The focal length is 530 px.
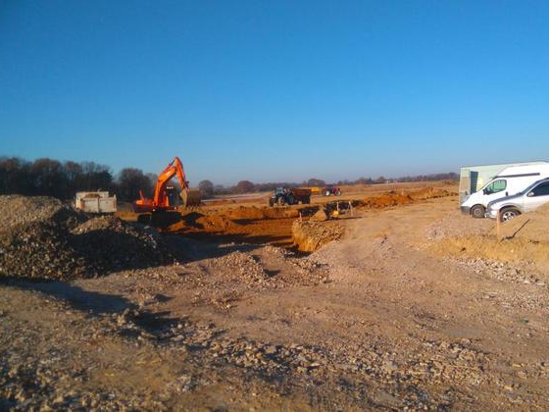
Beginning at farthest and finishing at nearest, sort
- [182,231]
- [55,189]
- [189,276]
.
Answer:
1. [55,189]
2. [182,231]
3. [189,276]

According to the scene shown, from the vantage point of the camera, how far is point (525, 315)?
8550 mm

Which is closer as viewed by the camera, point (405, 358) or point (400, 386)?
point (400, 386)

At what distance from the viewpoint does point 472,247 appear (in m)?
14.1

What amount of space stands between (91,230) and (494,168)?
19.4 m

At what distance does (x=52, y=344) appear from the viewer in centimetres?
705

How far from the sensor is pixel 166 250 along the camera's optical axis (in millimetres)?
16573

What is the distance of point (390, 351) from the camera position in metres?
6.69

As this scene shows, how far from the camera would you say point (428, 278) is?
468 inches

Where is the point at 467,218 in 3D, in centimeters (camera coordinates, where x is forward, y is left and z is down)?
(2129, -780, 50)

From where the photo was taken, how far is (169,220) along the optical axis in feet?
106

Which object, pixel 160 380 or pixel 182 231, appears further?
pixel 182 231

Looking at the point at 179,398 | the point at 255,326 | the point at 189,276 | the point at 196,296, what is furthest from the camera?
the point at 189,276

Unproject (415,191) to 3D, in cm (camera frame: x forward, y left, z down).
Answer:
(5780, -1539, -155)

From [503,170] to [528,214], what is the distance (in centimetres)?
942

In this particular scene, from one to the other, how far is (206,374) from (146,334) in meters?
2.23

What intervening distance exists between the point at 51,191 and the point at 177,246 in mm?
37320

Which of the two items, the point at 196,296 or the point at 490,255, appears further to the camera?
the point at 490,255

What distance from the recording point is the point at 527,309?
29.3ft

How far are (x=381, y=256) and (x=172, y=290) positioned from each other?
6237 mm

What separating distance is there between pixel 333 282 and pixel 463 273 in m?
2.98

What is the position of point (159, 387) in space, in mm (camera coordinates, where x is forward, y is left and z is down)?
(5326, 1134, 1794)

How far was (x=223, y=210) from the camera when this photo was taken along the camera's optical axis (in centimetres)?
4650
